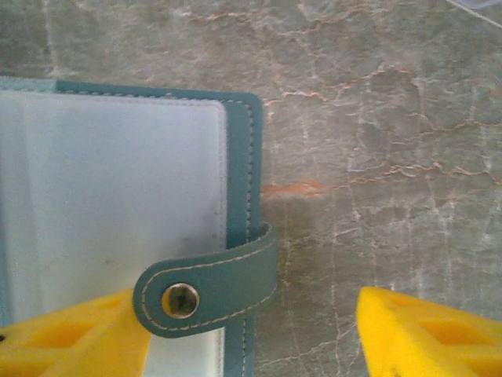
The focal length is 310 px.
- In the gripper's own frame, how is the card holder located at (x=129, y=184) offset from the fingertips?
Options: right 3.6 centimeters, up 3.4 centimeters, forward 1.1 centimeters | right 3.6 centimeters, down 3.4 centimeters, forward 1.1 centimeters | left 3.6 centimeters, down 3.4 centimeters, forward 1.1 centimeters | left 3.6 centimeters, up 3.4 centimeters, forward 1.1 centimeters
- left 3.6 centimeters, up 3.4 centimeters, forward 1.1 centimeters
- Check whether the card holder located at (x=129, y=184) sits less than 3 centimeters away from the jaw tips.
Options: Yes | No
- No
